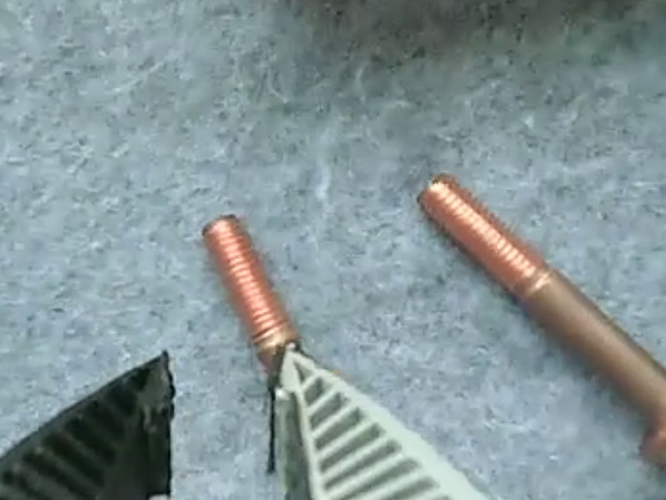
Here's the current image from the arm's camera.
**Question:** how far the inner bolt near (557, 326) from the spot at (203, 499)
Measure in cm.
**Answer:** 8.5 centimeters

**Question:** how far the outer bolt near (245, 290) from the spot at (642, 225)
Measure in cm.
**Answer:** 8.1 centimeters

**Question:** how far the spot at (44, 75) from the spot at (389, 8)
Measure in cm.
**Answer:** 7.9 centimeters

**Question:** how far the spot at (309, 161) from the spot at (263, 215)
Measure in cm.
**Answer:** 1.5 centimeters

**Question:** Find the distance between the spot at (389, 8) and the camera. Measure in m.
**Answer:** 0.185 meters

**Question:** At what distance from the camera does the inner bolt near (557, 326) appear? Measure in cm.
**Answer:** 17.5 centimeters

